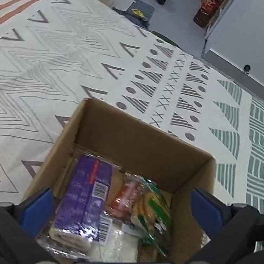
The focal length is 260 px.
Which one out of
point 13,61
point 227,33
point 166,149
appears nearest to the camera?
point 166,149

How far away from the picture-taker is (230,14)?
4.434 ft

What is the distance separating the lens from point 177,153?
0.277m

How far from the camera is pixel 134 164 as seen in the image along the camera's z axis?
309 millimetres

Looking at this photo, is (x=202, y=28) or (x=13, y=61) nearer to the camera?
(x=13, y=61)

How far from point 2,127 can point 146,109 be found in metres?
0.233

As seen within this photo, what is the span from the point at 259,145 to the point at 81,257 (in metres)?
0.421

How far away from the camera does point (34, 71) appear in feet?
1.264

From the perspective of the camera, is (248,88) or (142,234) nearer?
(142,234)

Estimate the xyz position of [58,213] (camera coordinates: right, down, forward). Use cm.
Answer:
(-6.8, 7.6, 23.0)

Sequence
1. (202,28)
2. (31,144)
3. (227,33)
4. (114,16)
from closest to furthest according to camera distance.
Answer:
(31,144), (114,16), (227,33), (202,28)

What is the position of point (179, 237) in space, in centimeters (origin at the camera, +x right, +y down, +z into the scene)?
(5.0, 11.0, 25.7)

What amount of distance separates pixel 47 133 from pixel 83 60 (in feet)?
0.580

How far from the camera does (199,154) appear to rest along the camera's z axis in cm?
27.0

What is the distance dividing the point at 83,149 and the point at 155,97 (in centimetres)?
19.6

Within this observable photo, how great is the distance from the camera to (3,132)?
0.996ft

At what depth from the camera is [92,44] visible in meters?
0.484

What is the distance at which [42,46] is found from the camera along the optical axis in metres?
0.432

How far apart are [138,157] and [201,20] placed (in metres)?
1.732

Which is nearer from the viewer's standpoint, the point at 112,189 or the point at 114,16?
the point at 112,189

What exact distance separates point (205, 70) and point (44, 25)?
35.9cm

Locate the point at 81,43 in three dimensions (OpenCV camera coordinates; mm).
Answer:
(-95, -169, 475)

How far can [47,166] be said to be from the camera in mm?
206
